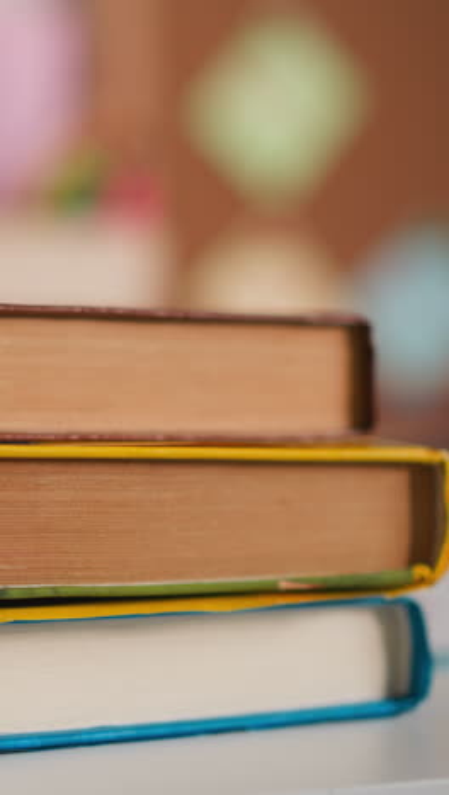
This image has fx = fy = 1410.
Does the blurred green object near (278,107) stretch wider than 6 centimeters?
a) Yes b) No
a)
